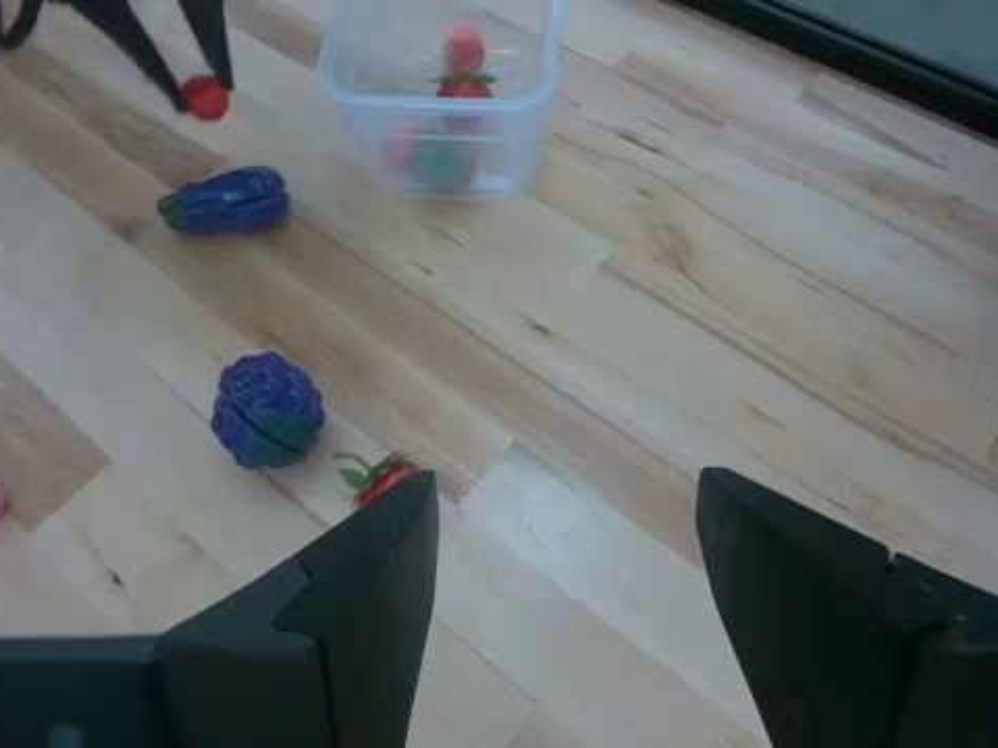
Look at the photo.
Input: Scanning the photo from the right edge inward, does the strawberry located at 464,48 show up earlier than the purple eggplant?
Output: Yes
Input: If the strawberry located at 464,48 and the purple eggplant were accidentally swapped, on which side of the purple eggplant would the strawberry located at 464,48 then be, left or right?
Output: Left
